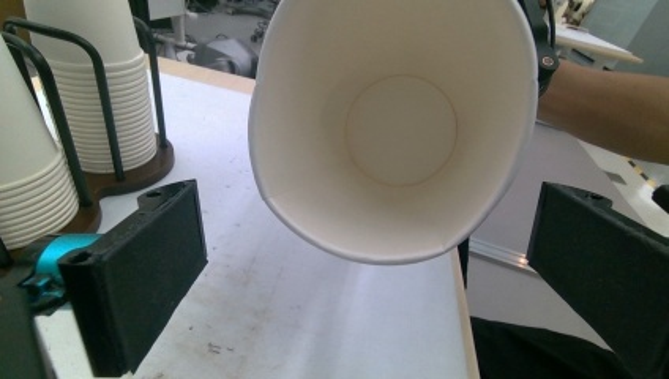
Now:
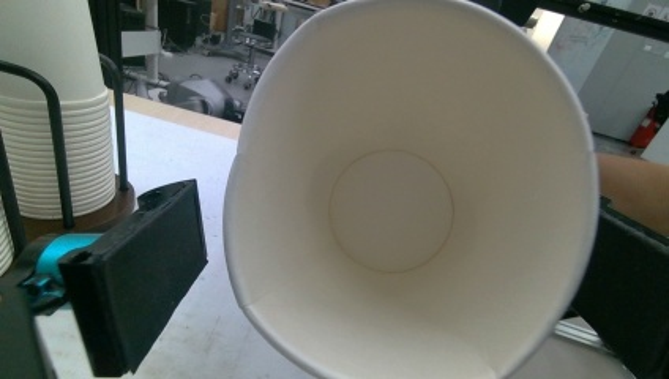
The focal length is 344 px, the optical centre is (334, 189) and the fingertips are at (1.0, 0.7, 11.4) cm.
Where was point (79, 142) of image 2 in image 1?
[122, 102]
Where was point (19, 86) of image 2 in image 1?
[68, 50]
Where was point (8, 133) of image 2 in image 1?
[63, 95]
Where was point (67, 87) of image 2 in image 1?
[107, 50]
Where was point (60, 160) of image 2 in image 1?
[109, 119]
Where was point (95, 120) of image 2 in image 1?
[135, 81]
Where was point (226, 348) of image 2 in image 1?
[262, 283]
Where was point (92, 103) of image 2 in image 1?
[130, 65]
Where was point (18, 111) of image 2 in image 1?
[69, 74]
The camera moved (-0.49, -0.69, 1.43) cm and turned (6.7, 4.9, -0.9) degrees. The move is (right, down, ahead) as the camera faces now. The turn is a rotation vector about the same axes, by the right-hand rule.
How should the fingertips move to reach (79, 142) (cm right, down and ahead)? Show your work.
Match in image 1: (122, 102)
Lens distortion: small
Corrected for the turn = (122, 102) rotated by (-6.7, -4.9, 0.9) degrees = (86, 136)
Parallax in x = 86 - 79 = 7 px, too small to triangulate
Depth ≈ 25.3 cm
Right of the camera ≈ -19.0 cm
Down from the camera ≈ -3.5 cm
From the fingertips = (right, down, depth) - fingertips = (-19.0, -3.5, 25.3) - (1.0, 0.7, 11.4) = (-20.0, -4.2, 13.9) cm
Between the fingers? no
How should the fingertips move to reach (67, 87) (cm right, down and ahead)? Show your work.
Match in image 1: (107, 50)
Lens distortion: small
Corrected for the turn = (107, 50) rotated by (-6.7, -4.9, 0.9) degrees = (75, 84)
Parallax in x = 75 - 67 = 8 px, too small to triangulate
Depth ≈ 23.4 cm
Right of the camera ≈ -18.5 cm
Down from the camera ≈ -7.0 cm
From the fingertips = (right, down, depth) - fingertips = (-18.5, -7.0, 23.4) - (1.0, 0.7, 11.4) = (-19.5, -7.7, 12.0) cm
Between the fingers? no
